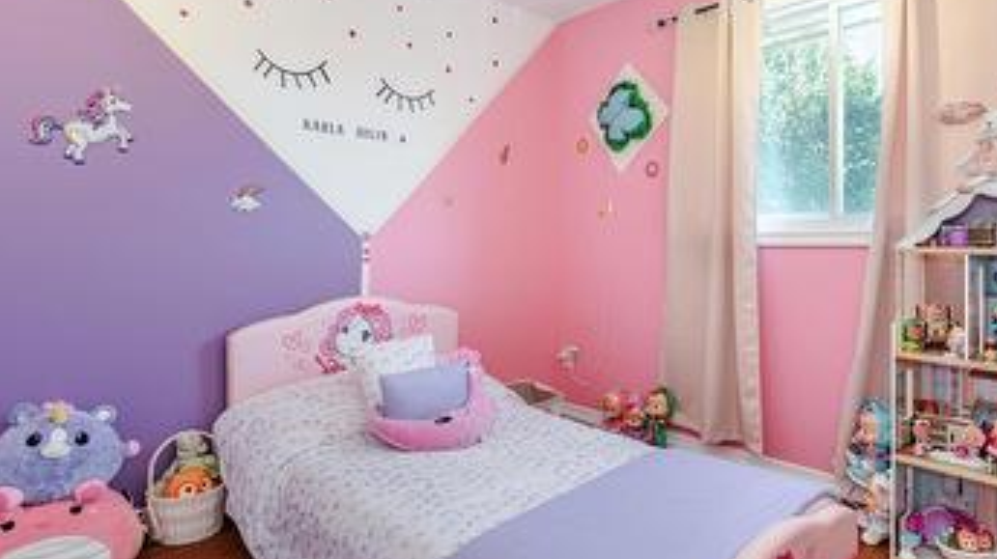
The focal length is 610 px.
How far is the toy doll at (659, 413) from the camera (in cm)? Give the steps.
Edge pixels: (663, 385), (652, 445)
Real size ~ 32.0 cm
Apparent size = sqrt((663 - 652)**2 + (445 - 385)**2) = 61 px
Depth = focal length * real size / apparent size = 610 * 32.0 / 61 = 320.0 cm
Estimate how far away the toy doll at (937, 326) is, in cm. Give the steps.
Edge pixels: (937, 303), (937, 350)
Real size ~ 17.8 cm
Apparent size = 350 - 303 = 47 px
Depth = focal length * real size / apparent size = 610 * 17.8 / 47 = 231.0 cm
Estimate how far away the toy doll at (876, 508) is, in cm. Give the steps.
Edge pixels: (878, 472), (873, 546)
Real size ~ 29.5 cm
Apparent size = sqrt((878 - 873)**2 + (546 - 472)**2) = 74 px
Depth = focal length * real size / apparent size = 610 * 29.5 / 74 = 243.2 cm
